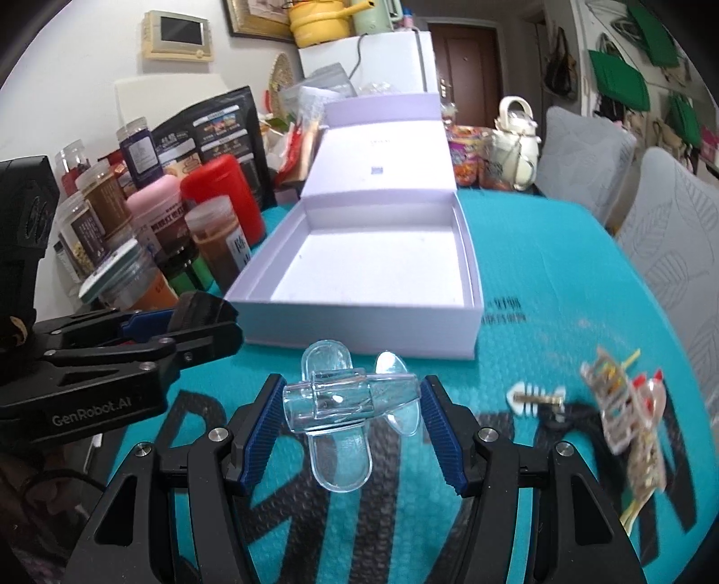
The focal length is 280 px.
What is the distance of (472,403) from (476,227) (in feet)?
0.86

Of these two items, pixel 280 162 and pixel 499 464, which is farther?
pixel 280 162

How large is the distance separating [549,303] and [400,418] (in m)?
0.22

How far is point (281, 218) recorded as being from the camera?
46.3 centimetres

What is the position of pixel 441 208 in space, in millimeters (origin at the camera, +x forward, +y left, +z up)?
(349, -121, 134)

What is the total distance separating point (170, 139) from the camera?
342 mm

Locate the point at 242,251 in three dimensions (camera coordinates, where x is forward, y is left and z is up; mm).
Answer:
(306, 131, 65)

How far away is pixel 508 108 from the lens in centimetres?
38.2

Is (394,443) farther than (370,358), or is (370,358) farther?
(370,358)

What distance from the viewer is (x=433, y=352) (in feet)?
0.73

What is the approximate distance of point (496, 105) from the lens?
2.60 m

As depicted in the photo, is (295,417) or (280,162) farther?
(280,162)

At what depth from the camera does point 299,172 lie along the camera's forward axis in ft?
1.46

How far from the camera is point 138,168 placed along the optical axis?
295mm

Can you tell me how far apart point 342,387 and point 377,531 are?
11.5 centimetres

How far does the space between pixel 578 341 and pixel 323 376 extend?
0.24 metres

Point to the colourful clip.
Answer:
(629, 418)

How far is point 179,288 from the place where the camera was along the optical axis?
0.32m
